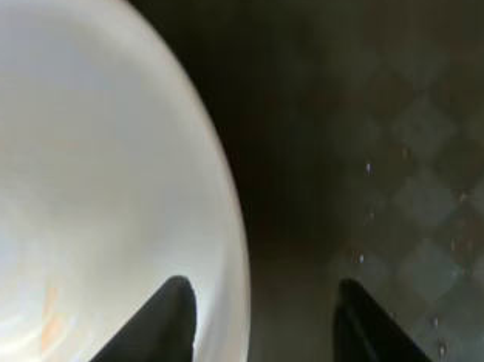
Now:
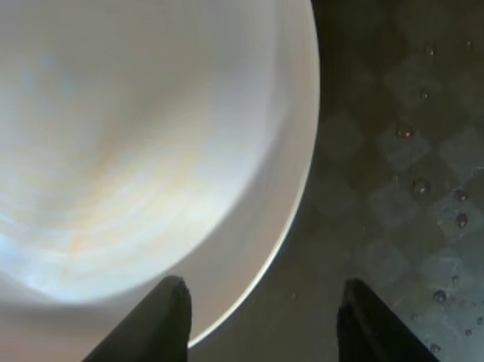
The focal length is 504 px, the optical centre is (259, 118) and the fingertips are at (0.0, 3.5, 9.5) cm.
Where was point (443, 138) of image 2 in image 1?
[400, 258]
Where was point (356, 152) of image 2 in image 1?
[310, 286]
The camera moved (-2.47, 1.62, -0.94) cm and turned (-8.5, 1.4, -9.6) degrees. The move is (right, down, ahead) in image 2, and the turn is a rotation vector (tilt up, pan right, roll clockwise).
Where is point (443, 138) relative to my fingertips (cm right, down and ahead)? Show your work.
Same point in image 1: (400, 258)
Lens distortion: small
Without the rotation = (400, 258) rotated by (8.5, -1.4, 9.6) degrees = (364, 199)
Parallax in x = 364 - 443 = -79 px
Pixels from centre = 364 - 259 = 105 px
Depth = (focal length * move right - pixels from centre * move ahead) / parallax = (504 * (-2.47) - 105 * (-0.94)) / (-79) = (-1244.88 - (-98.7)) / (-79) = -1146.18 / (-79) = 14.5 cm
Right of the camera = (x - centre x) * depth / focal length = (443 - 259) * 14.5 / 504 = 5.3 cm
Down from the camera = (y - centre y) * depth / focal length = (138 - 118) * 14.5 / 504 = 0.6 cm
From the fingertips = (right, down, depth) - fingertips = (5.3, 0.6, 14.5) - (0.0, 3.5, 9.5) = (5.3, -2.9, 5.0) cm
Between the fingers? no
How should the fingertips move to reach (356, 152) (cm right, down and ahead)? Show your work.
Same point in image 1: (310, 286)
Lens distortion: small
Without the rotation = (310, 286) rotated by (8.5, -1.4, 9.6) degrees = (274, 211)
Parallax in x = 274 - 356 = -82 px
Pixels from centre = 274 - 259 = 15 px
Depth = (focal length * move right - pixels from centre * move ahead) / parallax = (504 * (-2.47) - 15 * (-0.94)) / (-82) = (-1244.88 - (-14.1)) / (-82) = -1230.78 / (-82) = 15.0 cm
Right of the camera = (x - centre x) * depth / focal length = (356 - 259) * 15.0 / 504 = 2.9 cm
Down from the camera = (y - centre y) * depth / focal length = (152 - 118) * 15.0 / 504 = 1.0 cm
From the fingertips = (right, down, depth) - fingertips = (2.9, 1.0, 15.0) - (0.0, 3.5, 9.5) = (2.9, -2.5, 5.5) cm
Between the fingers? no
